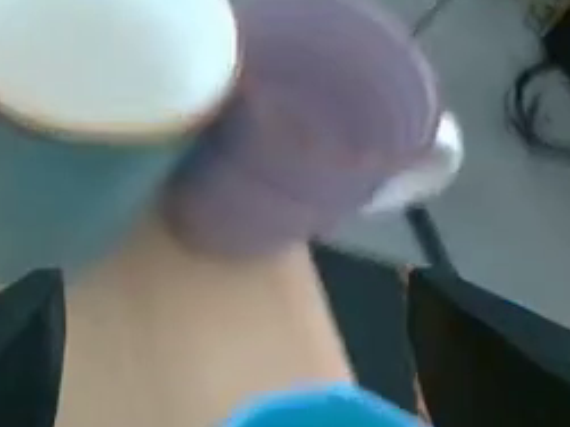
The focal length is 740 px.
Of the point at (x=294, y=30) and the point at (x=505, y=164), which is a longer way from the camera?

The point at (x=505, y=164)

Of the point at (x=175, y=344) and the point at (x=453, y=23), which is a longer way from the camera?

The point at (x=453, y=23)

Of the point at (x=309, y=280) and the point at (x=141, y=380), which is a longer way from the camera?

The point at (x=309, y=280)

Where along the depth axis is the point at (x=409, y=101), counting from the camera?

263 millimeters

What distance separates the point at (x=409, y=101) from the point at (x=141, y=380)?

140 millimeters

